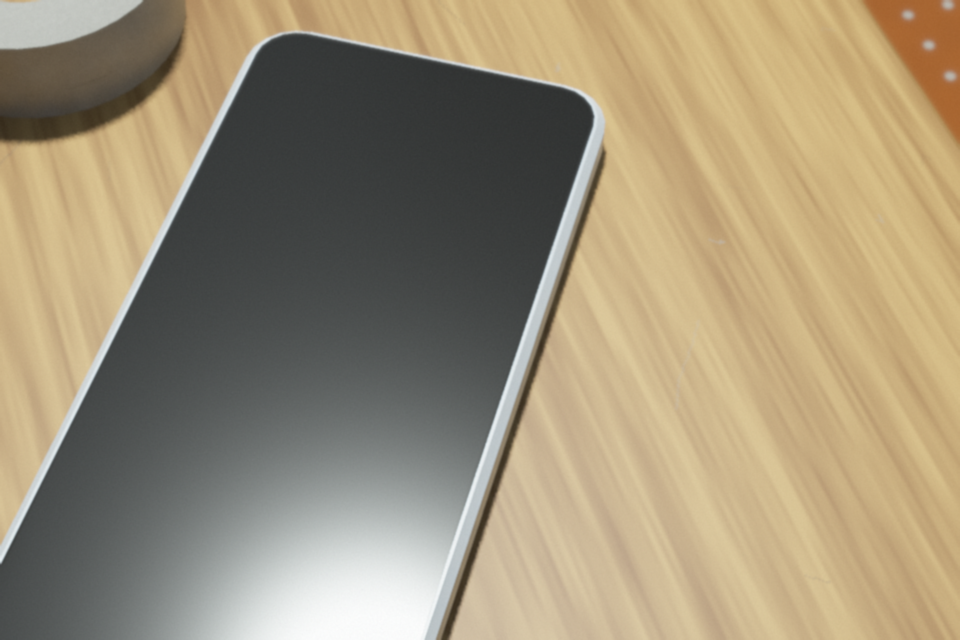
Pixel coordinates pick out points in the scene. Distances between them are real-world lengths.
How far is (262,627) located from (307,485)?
2.7 cm

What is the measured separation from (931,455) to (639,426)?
1.97 inches

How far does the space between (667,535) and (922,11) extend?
57.81 inches

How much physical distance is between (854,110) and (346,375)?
0.120 m

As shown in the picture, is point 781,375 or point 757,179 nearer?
point 781,375

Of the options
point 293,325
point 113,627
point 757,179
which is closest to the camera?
point 113,627

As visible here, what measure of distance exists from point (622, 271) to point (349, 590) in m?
0.085

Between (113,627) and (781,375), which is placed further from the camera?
(781,375)

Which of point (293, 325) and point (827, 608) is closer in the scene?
point (827, 608)

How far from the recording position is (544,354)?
0.333 m

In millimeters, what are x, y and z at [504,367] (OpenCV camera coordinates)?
(4, 8, 321)

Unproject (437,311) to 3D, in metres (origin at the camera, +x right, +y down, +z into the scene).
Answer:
(-0.007, -0.001, 0.329)

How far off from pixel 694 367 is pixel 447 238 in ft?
0.164

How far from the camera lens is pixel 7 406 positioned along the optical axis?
326mm

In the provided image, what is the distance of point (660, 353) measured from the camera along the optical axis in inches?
13.13

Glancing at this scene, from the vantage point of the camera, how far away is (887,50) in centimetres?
37.9

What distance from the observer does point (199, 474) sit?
12.13 inches

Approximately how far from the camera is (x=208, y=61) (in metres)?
0.376

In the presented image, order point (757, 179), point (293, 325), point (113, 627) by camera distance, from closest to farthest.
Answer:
point (113, 627) < point (293, 325) < point (757, 179)

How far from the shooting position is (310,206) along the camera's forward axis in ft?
1.125

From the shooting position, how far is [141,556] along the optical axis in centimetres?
29.9

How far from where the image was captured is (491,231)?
33.9cm

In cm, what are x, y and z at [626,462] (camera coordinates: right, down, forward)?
(2.5, 2.4, 32.0)
